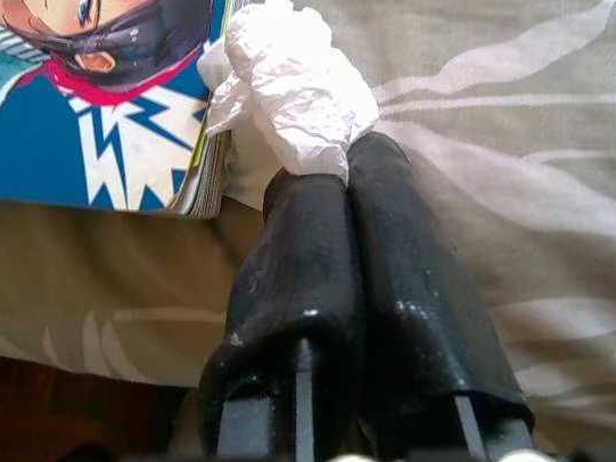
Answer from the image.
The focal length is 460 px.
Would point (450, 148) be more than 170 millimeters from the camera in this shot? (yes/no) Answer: no
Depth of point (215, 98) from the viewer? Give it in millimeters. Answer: The camera is 109 millimeters from point (215, 98).
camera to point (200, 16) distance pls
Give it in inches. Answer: Somewhere near 4.6 inches.
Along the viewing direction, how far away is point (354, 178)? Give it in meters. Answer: Point (354, 178) sits about 0.098 meters away.
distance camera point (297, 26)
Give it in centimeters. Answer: It's about 10.5 centimeters away.
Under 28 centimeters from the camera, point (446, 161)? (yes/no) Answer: yes
